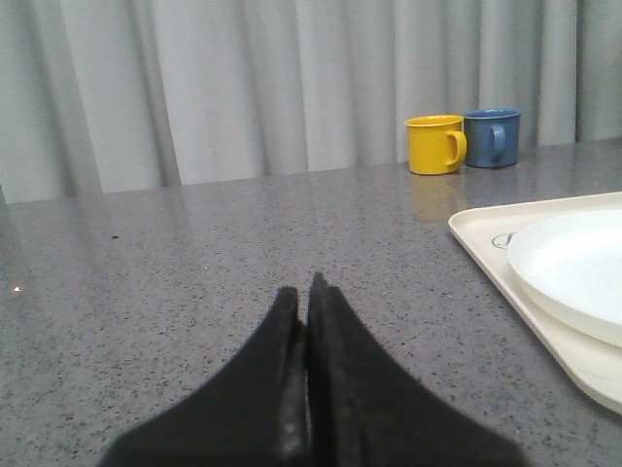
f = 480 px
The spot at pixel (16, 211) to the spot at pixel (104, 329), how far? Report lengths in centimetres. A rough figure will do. 47 centimeters
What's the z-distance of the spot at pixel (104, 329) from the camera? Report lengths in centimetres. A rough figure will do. 34 centimeters
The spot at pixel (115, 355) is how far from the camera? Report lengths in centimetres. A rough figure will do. 30 centimeters
